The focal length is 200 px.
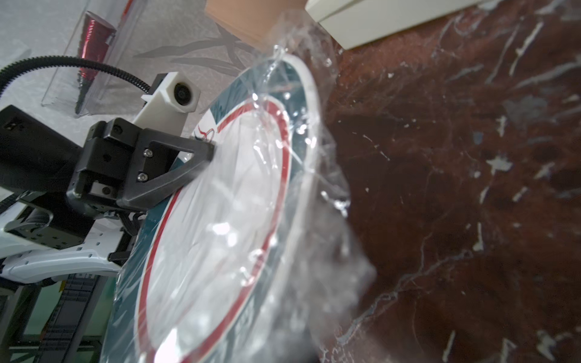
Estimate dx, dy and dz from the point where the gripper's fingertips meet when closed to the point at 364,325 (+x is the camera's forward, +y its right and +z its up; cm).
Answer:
(4.9, 5.7, -4.3)

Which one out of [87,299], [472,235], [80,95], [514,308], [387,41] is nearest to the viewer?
[514,308]

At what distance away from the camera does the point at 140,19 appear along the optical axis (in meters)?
0.53

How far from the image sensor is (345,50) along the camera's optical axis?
288 mm

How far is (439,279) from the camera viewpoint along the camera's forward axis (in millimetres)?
120

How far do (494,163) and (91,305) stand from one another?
2.42m

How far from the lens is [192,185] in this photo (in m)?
0.15

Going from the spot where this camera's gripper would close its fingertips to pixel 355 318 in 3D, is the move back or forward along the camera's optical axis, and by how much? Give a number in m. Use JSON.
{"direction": "forward", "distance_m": 0.055}

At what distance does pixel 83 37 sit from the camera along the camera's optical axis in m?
0.42

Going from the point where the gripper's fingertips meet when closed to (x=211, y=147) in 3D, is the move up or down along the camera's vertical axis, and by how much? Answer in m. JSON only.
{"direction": "up", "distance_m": 0.076}

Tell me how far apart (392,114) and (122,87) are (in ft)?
2.17

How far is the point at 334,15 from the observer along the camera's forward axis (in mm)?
233

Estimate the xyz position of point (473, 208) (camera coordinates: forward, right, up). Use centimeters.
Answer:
(11.8, 11.1, -1.4)

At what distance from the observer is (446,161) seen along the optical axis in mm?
138

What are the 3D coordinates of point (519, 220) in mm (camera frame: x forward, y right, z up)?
(103, 119, -18)

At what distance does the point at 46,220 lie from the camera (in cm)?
21.7

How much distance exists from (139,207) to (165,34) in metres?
0.59

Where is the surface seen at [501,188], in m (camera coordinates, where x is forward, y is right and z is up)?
(0.112, 0.120, -0.003)

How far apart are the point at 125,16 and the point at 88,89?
0.17m

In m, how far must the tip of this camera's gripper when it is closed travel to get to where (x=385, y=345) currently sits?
0.09

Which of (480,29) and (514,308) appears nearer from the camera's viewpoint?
(514,308)

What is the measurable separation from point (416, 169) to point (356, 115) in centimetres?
9.6

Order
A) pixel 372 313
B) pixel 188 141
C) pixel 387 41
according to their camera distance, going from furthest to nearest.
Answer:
pixel 387 41
pixel 188 141
pixel 372 313

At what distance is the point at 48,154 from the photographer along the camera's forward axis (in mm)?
185

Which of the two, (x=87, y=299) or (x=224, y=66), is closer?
(x=224, y=66)

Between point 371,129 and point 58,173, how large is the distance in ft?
0.99

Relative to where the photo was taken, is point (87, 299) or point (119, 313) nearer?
point (119, 313)
